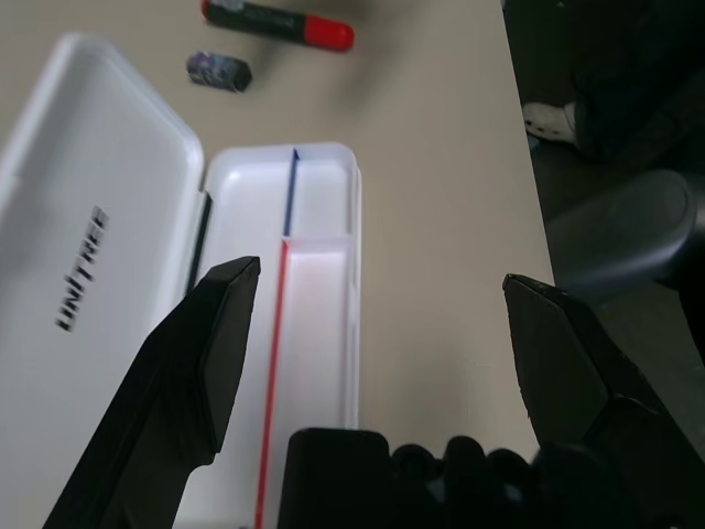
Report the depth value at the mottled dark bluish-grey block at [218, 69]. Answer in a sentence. The depth is 28.6 cm.
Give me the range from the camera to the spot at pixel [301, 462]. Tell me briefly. 6.1 cm or so.
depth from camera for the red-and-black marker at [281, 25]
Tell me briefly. Around 30.3 cm.
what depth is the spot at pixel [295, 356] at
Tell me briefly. About 20.4 cm.
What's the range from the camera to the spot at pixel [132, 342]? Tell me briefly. Around 19.2 cm.
